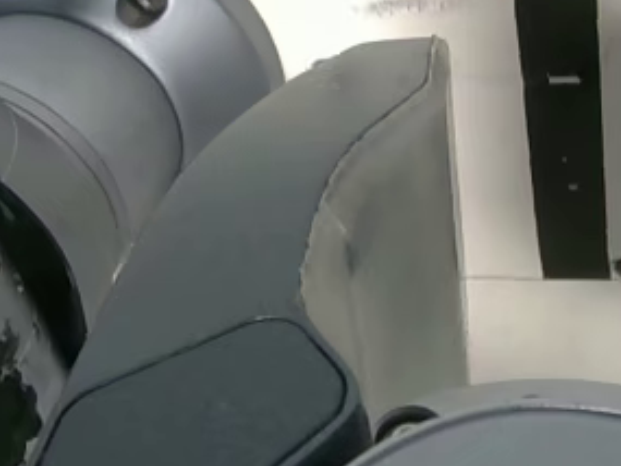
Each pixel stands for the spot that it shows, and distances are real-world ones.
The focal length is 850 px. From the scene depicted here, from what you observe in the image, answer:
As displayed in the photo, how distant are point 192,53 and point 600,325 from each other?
147 millimetres

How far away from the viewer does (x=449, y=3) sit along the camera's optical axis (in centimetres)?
20.4

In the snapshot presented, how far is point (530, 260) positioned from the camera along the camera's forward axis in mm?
250

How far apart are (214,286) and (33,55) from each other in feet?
0.45

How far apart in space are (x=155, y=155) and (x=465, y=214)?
8.9cm

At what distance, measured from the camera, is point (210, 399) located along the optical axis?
2.86 inches

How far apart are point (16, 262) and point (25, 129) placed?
2.7 cm

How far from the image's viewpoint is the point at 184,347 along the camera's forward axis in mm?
78

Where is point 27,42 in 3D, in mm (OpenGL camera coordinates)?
(-64, 44, -202)

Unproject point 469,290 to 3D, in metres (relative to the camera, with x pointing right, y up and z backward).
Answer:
(0.050, -0.018, -0.264)

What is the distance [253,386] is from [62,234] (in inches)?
4.47

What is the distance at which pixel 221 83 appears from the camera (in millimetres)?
221

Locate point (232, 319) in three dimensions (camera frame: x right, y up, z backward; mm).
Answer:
(-7, -7, -78)

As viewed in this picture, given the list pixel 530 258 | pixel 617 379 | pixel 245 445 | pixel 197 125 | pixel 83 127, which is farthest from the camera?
pixel 617 379

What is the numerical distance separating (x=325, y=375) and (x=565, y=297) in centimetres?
19.9

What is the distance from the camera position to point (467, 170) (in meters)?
0.23

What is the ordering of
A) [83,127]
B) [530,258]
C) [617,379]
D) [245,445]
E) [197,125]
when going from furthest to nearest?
[617,379] > [530,258] > [197,125] > [83,127] > [245,445]

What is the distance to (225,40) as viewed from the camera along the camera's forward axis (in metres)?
0.22

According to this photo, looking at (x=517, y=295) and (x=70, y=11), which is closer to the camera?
(x=70, y=11)

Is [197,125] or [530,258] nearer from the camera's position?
[197,125]

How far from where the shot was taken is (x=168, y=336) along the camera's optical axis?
0.259 ft

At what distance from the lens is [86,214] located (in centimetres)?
18.6

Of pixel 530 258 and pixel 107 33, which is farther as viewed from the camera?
pixel 530 258
